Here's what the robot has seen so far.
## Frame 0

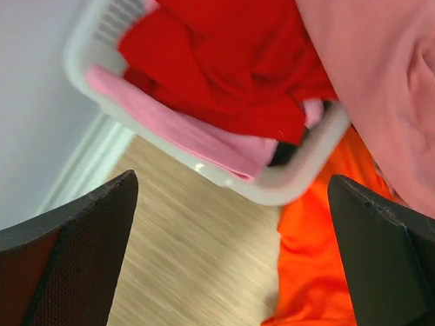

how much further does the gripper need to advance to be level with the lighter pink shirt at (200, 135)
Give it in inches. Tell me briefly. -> 5 in ahead.
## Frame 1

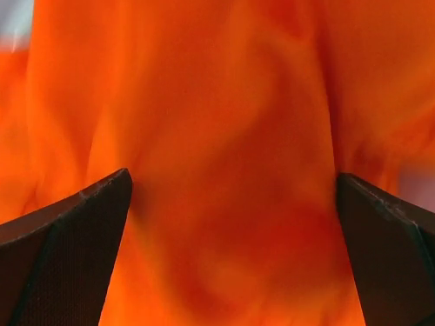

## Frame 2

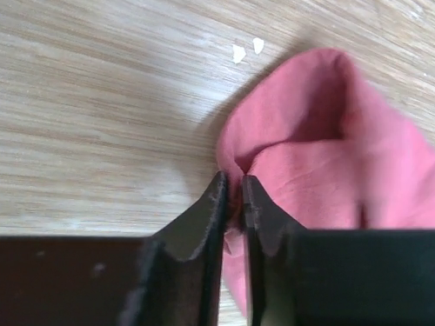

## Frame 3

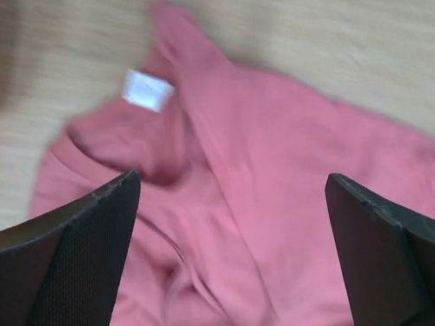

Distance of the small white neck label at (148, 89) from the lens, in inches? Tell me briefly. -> Depth: 11 in.
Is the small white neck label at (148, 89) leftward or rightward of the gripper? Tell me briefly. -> Left, that's it.
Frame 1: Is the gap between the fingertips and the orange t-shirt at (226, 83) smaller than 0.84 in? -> no
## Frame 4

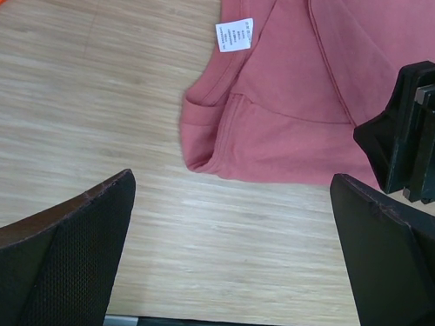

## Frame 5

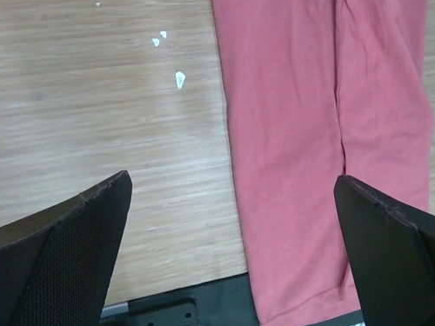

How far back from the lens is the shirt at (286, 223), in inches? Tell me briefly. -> 15 in from the camera.
